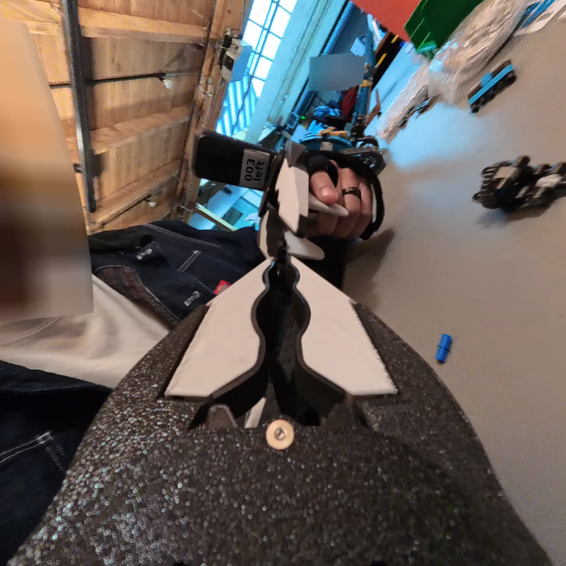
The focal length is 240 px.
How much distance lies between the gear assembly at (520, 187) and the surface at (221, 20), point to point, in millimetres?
about 5914 millimetres
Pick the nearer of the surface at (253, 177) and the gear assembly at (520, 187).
the gear assembly at (520, 187)
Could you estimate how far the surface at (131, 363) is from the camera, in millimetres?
about 293 millimetres
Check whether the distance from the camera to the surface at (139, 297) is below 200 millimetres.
no
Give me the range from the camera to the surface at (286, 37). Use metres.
about 4.712 metres
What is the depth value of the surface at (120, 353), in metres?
about 0.297 metres
